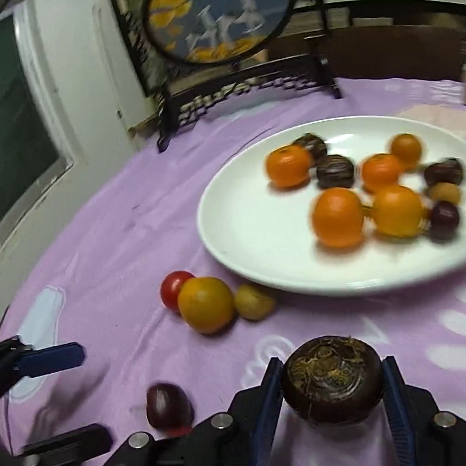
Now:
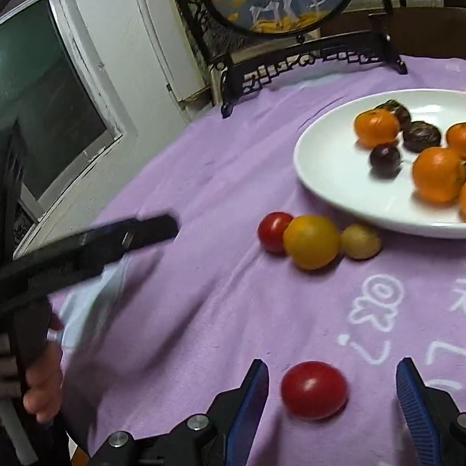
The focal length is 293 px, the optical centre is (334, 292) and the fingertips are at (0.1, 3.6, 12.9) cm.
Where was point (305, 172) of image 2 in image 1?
[205, 227]
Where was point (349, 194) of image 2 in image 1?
[247, 249]
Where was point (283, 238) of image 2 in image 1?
[178, 303]
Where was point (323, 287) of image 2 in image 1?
[219, 350]
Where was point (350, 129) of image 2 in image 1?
[261, 170]
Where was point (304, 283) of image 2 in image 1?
[202, 346]
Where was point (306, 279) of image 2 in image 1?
[204, 342]
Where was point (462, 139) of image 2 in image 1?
[377, 174]
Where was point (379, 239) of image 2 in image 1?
[272, 299]
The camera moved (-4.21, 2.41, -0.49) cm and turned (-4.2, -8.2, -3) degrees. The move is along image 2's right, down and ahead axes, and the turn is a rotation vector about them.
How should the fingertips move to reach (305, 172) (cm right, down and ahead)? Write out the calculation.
Match in image 1: (205, 227)
Lens distortion: too large to triangulate
Depth by eye ≈ 21.8 cm
Right of the camera ≈ -2.4 cm
Down from the camera ≈ -9.5 cm
From the fingertips = (right, down, depth) − fingertips = (-2.4, -9.5, 21.8) − (0.1, 3.6, 12.9) = (-2.5, -13.1, 8.9) cm
Between the fingers? no
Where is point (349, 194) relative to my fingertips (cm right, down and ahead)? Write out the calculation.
Match in image 1: (247, 249)
Lens distortion: small
Corrected for the turn = (247, 249) rotated by (4.2, 8.2, 3) degrees = (293, 225)
Disparity in x = 293 − 349 = -56 px
Pixels from centre = 293 − 334 = -41 px
Depth = (focal length × move right − pixels from centre × move ahead) ÷ disparity = (293 × (-4.21) − (-41) × (-0.49)) ÷ (-56) = (-1233.53 − 20.09) ÷ (-56) = -1253.62 ÷ (-56) = 22.4 cm
Right of the camera ≈ 1.1 cm
Down from the camera ≈ -7.7 cm
From the fingertips = (right, down, depth) − fingertips = (1.1, -7.7, 22.4) − (0.1, 3.6, 12.9) = (1.0, -11.3, 9.5) cm
Between the fingers? no
